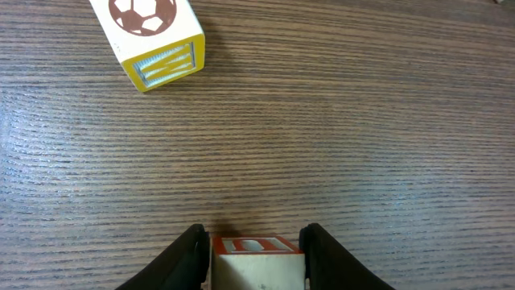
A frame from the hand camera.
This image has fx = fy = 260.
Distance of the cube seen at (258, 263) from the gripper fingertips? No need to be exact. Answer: Roughly 2 cm.
